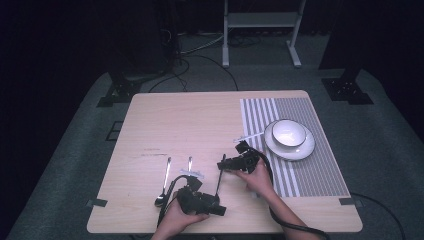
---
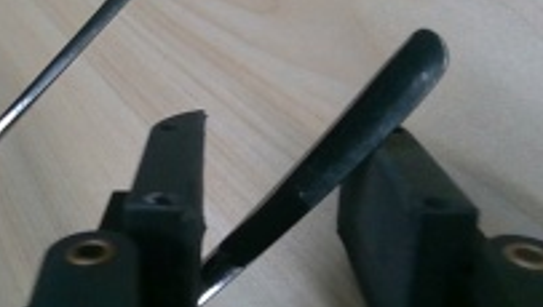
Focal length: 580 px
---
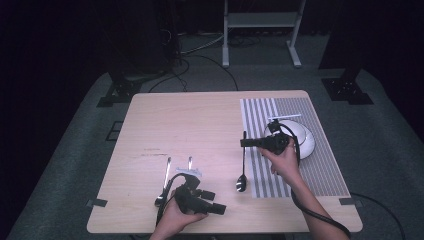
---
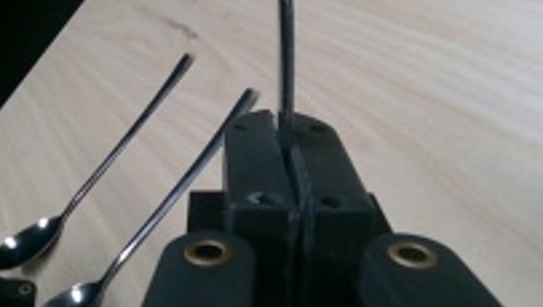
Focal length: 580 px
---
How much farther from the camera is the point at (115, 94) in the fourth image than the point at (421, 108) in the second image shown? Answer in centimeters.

27.6 cm

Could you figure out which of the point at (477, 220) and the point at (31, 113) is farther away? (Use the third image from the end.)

The point at (31, 113)

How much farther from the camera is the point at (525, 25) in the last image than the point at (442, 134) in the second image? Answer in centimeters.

11.2 cm

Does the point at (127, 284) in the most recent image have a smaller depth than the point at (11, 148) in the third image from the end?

No

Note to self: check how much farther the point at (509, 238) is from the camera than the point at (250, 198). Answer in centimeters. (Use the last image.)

12.0 cm

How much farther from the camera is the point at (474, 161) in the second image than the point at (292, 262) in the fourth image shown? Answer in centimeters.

3.7 cm

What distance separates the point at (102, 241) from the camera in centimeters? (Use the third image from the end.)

6.9 cm

